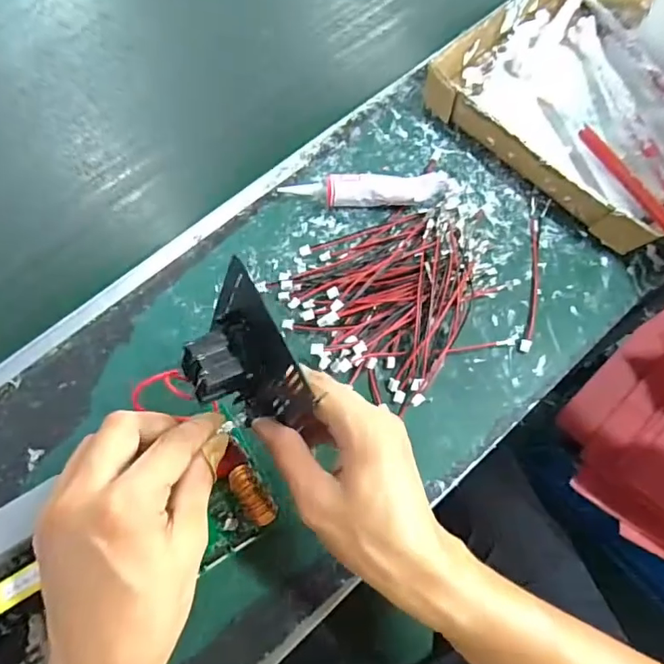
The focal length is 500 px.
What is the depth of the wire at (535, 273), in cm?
39.6
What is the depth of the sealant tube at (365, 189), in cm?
41.3
